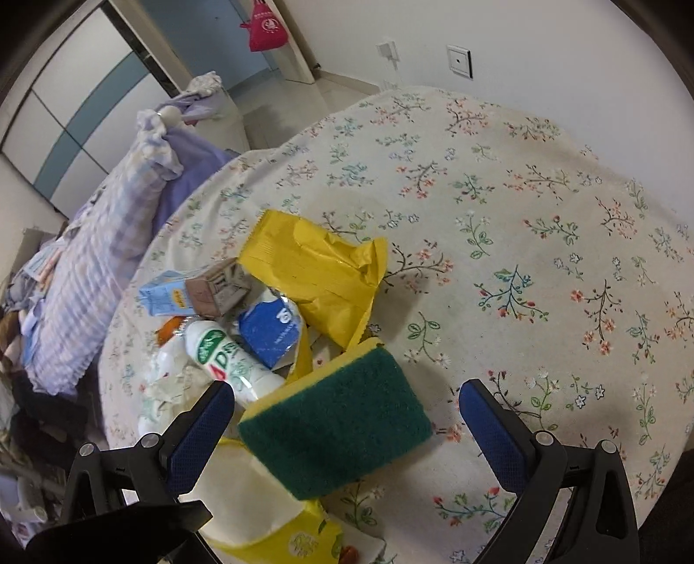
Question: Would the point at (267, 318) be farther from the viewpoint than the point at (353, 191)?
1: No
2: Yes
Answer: 1

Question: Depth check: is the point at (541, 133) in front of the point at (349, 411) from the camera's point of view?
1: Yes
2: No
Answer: 2

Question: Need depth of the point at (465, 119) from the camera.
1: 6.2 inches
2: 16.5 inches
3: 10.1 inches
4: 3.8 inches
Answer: 3

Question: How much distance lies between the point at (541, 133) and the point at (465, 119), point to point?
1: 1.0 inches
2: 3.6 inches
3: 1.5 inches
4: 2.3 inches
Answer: 2

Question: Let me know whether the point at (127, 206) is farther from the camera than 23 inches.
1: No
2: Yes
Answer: 1

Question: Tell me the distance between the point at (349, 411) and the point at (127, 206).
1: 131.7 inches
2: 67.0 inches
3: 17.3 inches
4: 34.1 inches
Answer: 3

